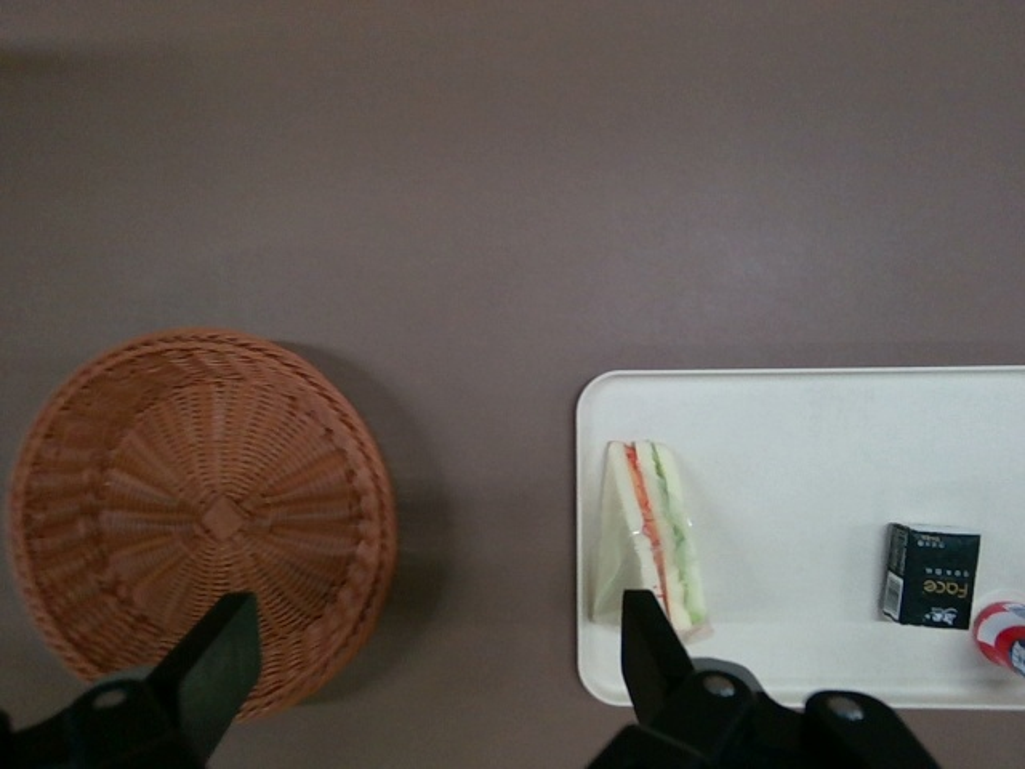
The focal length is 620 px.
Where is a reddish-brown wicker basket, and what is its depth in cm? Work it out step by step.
Pixel: (197, 468)
Edges: (15, 468), (394, 564)
Span in the image = sqrt((394 - 15)^2 + (564 - 468)^2) = 391 px
Physical span ≈ 29.2 cm
Depth = focal length * physical span / span in the image = 620 * 29.2 / 391 = 46.3 cm
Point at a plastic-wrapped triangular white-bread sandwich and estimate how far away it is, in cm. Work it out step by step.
Pixel: (646, 548)
Edges: (601, 537), (692, 537)
Span in the image = 692 - 601 = 91 px
Physical span ≈ 7.1 cm
Depth = focal length * physical span / span in the image = 620 * 7.1 / 91 = 48.4 cm
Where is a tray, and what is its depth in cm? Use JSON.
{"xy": [803, 460], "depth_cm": 48.5}
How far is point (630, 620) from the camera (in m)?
0.139
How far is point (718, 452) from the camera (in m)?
0.488
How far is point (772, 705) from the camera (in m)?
0.108
